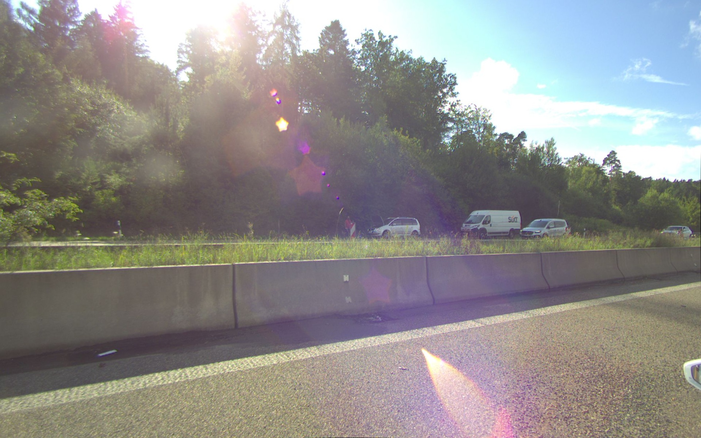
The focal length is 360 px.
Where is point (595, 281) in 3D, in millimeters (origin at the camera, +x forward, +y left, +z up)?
(9085, -6115, -1449)

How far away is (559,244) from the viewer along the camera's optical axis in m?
9.34

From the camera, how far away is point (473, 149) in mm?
38309

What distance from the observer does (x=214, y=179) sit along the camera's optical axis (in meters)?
25.2

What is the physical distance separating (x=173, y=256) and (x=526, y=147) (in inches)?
3249

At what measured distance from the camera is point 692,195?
240ft

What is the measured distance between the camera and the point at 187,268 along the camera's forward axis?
4681 mm

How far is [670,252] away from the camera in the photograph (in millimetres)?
12254

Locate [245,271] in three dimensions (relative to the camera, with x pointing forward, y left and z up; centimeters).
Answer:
(507, 152, -67)

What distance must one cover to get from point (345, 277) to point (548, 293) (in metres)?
4.49

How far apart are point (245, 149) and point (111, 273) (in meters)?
24.3

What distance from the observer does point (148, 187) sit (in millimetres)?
23790

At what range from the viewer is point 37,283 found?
3889 millimetres

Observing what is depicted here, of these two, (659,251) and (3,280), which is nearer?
(3,280)

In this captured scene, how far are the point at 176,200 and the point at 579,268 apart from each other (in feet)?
78.1

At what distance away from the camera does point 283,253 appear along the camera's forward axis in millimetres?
5605

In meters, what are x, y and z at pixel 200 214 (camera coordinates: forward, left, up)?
(25.30, 10.76, 0.47)

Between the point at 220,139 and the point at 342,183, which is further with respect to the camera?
the point at 342,183

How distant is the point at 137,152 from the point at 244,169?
23.6 feet

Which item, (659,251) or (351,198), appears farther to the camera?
(351,198)

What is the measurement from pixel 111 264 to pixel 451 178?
36.3 m

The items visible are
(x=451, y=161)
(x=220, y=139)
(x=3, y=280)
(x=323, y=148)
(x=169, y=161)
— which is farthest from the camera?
(x=451, y=161)

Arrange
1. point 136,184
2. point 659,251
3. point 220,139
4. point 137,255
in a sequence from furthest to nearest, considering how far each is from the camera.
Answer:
point 220,139 > point 136,184 > point 659,251 > point 137,255
